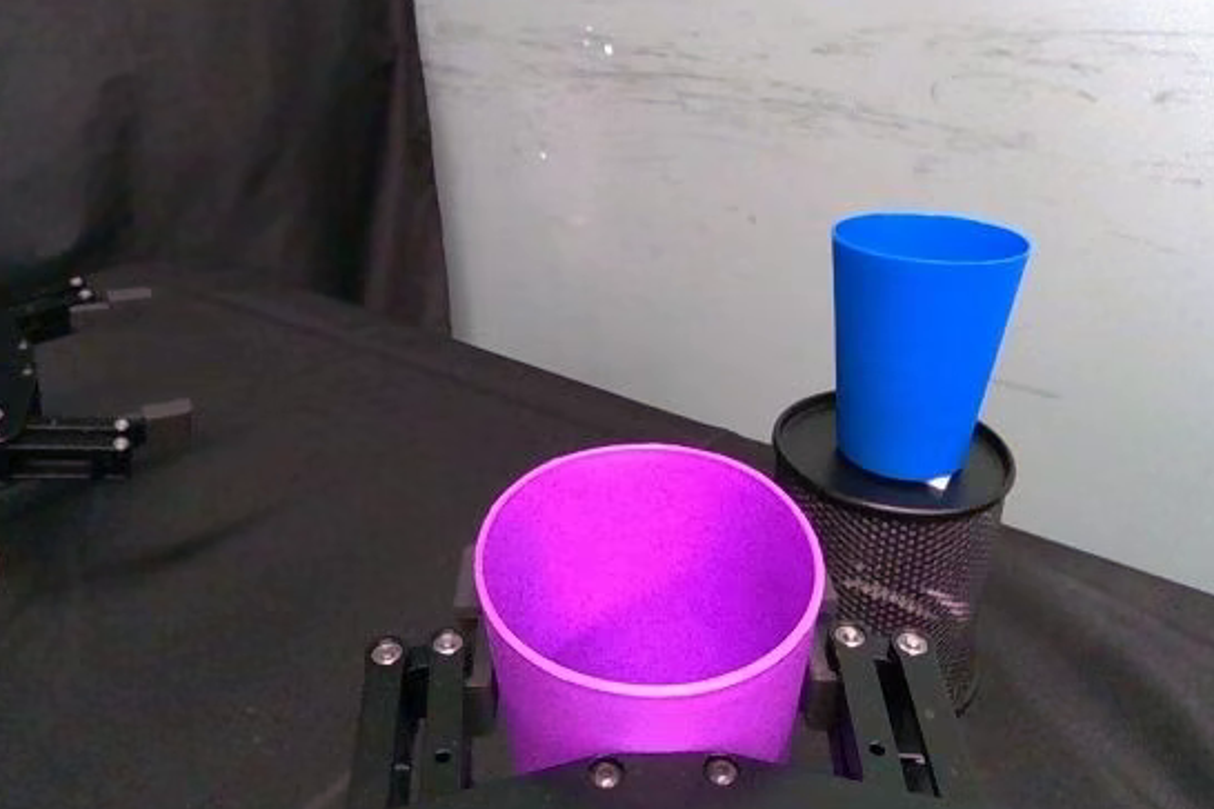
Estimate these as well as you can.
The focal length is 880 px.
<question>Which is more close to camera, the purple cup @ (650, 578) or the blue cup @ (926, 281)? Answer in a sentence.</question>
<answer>Checking the purple cup @ (650, 578) against the blue cup @ (926, 281), the one with less depth is the purple cup.</answer>
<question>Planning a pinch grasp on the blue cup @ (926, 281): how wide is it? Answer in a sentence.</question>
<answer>From the image, the width of the blue cup @ (926, 281) is estimated at 51 millimeters.</answer>
